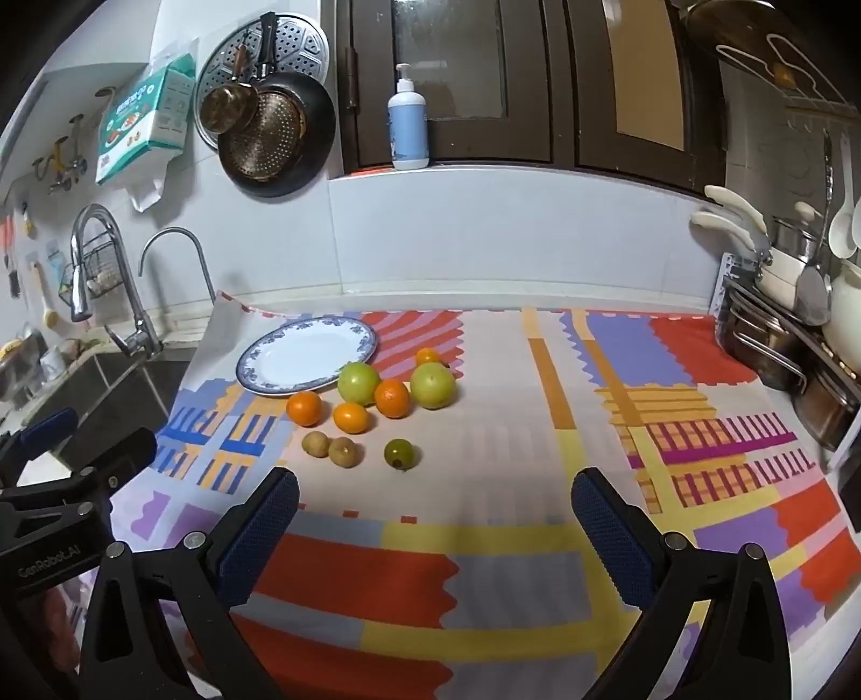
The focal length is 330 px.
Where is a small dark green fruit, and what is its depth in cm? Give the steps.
Position in the image: (399, 454)
Edge pixels: (385, 448), (416, 460)
Size in the image = sqrt((416 - 385)**2 + (460 - 448)**2) = 33 px
Physical size ~ 3.0 cm
Depth = focal length * physical size / size in the image = 330 * 3.0 / 33 = 30.0 cm
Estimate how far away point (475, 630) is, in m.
0.170
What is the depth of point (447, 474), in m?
0.290
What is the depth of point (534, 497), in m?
0.262
